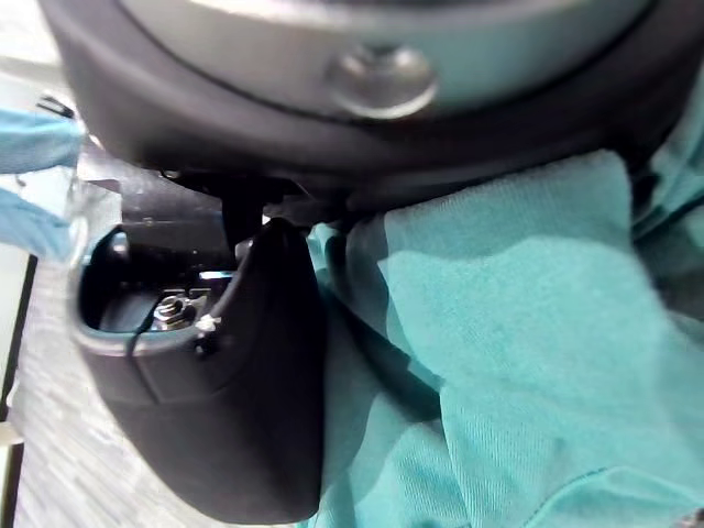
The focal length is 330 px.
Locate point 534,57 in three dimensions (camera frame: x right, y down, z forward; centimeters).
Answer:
(2.2, -2.7, 4.2)

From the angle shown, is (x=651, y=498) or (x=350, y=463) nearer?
(x=651, y=498)

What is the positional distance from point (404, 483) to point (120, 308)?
6.9 centimetres

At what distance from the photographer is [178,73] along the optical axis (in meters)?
0.046

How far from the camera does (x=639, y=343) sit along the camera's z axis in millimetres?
50

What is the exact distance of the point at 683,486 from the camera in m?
0.055

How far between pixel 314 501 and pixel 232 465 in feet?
0.090

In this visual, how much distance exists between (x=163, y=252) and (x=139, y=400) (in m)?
0.026

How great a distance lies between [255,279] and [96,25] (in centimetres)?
4.2

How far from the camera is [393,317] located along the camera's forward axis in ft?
0.234

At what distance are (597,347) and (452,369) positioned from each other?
2.4 centimetres

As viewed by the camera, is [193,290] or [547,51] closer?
[547,51]

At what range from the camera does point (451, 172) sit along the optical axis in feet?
0.169

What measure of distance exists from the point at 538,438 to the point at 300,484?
0.167 ft

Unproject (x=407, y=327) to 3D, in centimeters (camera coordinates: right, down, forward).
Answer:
(0.9, 1.1, 6.5)

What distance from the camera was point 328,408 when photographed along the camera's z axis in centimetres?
8.2

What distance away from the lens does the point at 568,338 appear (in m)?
0.053

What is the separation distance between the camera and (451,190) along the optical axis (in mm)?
58

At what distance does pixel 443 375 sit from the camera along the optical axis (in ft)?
0.216

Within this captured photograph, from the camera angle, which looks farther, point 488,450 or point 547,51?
point 488,450

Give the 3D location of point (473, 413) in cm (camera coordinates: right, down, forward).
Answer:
(2.2, 2.8, 6.5)
